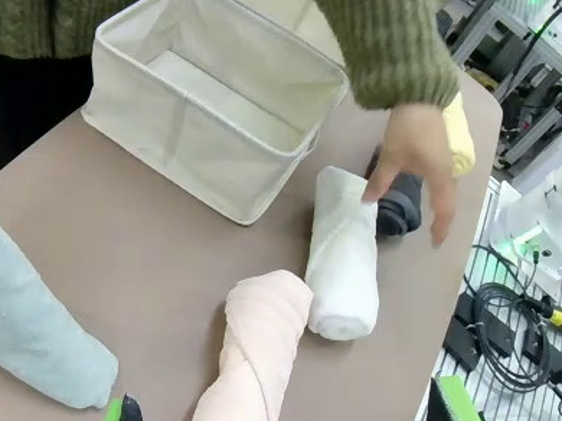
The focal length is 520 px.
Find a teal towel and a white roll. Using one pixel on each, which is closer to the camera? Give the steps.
Teal towel: at (0, 304), depth ≈ 40.2 cm
White roll: at (340, 276), depth ≈ 59.1 cm
Comparison: 40.2 < 59.1
Answer: teal towel
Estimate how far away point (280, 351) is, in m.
0.52
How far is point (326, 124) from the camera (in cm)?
81.7
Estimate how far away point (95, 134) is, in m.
0.66
